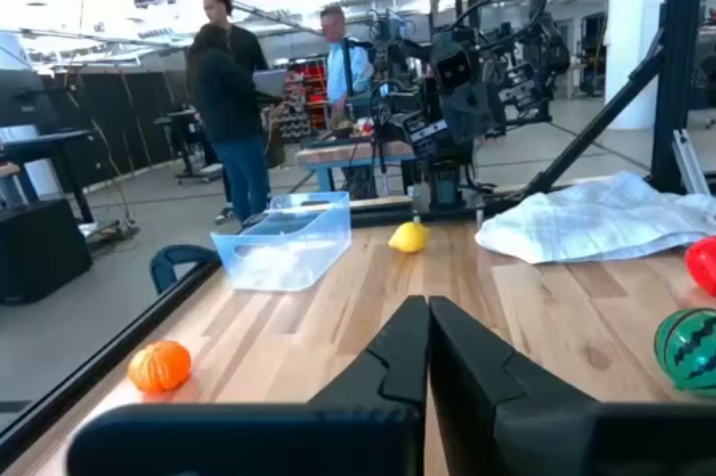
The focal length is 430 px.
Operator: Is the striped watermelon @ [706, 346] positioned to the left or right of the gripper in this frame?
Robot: right
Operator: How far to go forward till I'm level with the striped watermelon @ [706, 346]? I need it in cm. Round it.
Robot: 16
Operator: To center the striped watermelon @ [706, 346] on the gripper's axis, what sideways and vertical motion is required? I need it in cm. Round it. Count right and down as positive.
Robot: 20, 11
